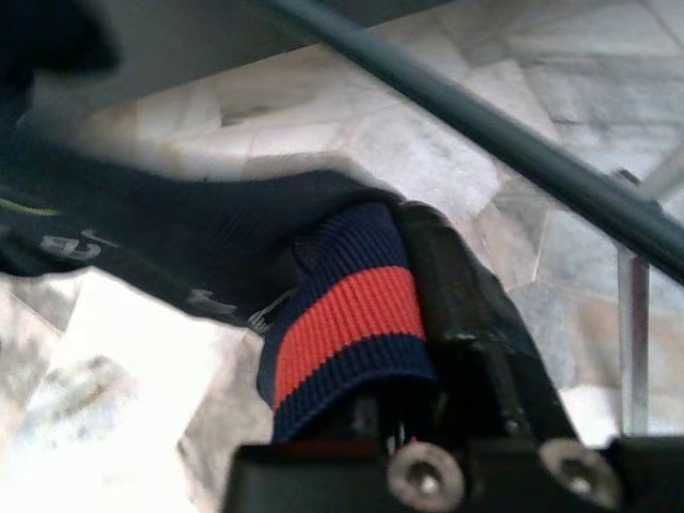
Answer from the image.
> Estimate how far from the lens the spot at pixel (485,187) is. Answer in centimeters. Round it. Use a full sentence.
The range from the camera to the spot at pixel (485,187) is 78 cm.
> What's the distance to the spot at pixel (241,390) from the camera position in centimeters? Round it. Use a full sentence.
From where the picture was taken, the spot at pixel (241,390) is about 74 cm away.
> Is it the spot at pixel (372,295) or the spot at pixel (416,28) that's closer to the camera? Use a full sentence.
Depth-wise, of the spot at pixel (372,295) and the spot at pixel (416,28), the nearer is the spot at pixel (372,295).
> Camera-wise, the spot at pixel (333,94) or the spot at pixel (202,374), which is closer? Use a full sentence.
Checking the spot at pixel (333,94) against the spot at pixel (202,374), the one with less depth is the spot at pixel (202,374).
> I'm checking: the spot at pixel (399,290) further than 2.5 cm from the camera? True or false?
true
